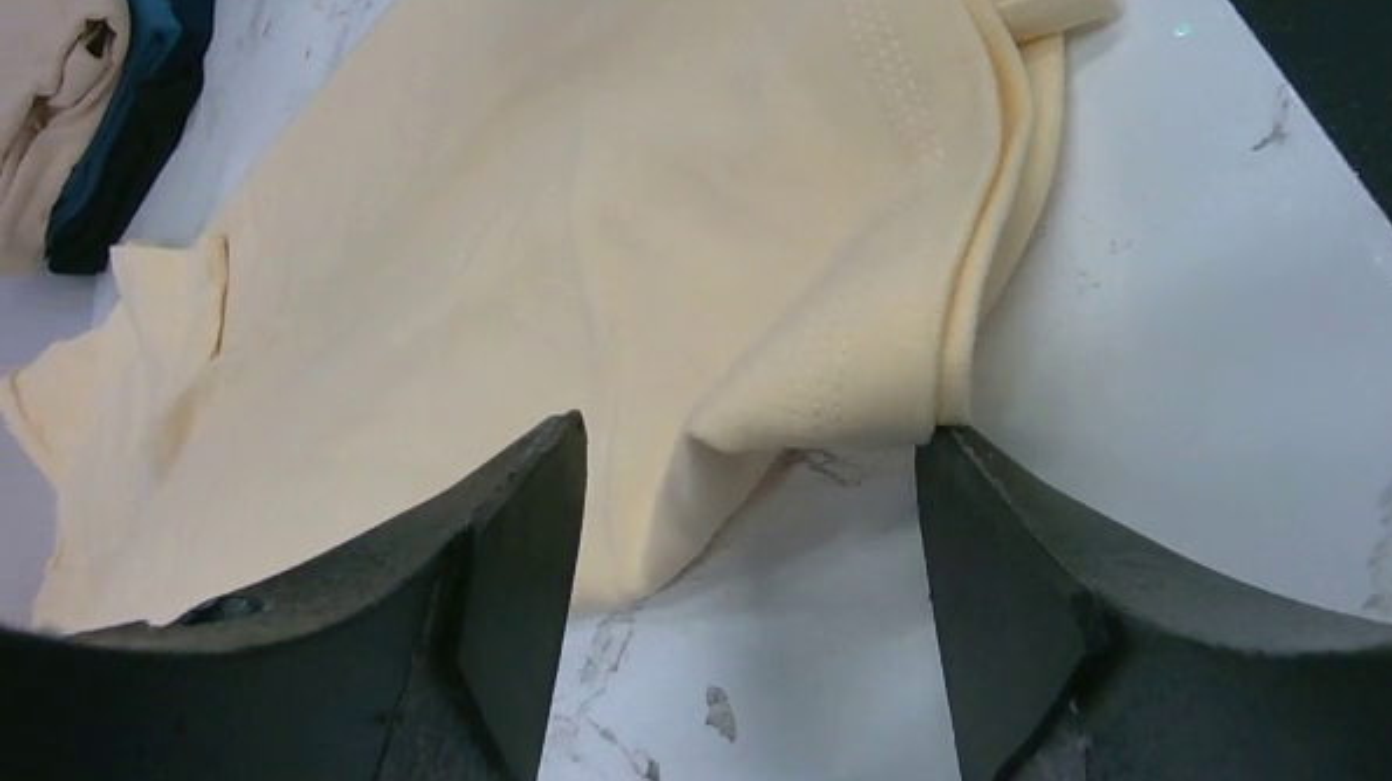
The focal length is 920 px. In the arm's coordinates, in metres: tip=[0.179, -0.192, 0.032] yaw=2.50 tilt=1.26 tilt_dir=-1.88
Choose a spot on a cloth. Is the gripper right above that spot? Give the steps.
Cloth: at (684, 162)
Going straight down, the gripper lands at: (751, 432)
Gap right in the picture ≈ -0.038 m
Gap up in the picture ≈ 0.064 m
Picture right, in the arm's axes = (cos(yaw), sin(yaw)) = (cos(2.50), sin(2.50)) = (-0.801, 0.598)
Picture up, in the arm's axes = (-sin(yaw), cos(yaw)) = (-0.598, -0.801)
Move = gap right · picture right + gap up · picture up = -0.038 · (-0.801, 0.598) + 0.064 · (-0.598, -0.801) = (-0.008, -0.074) m
Goal = tip + move = (0.179, -0.192) + (-0.008, -0.074) = (0.171, -0.266) m
Distance to move = √((-0.008)² + (-0.074)²) = 0.074 m
Lined up (within 0.02 m)? 0.074 ≥ 0.02, so no
